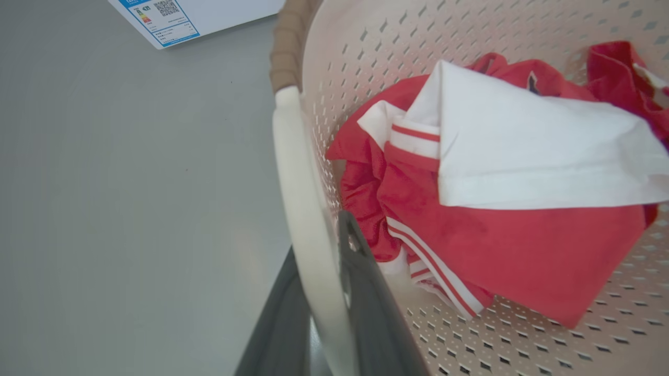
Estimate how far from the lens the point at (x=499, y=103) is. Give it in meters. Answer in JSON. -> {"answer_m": 0.109}
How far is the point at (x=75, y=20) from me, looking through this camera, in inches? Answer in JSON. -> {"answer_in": 16.4}
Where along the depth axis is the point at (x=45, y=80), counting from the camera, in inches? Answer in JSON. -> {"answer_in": 16.0}
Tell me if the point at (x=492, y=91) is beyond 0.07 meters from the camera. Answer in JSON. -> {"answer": true}
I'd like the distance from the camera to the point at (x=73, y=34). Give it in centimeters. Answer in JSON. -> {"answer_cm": 41.4}
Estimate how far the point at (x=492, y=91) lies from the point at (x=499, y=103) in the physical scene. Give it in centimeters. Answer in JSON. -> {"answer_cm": 0.6}
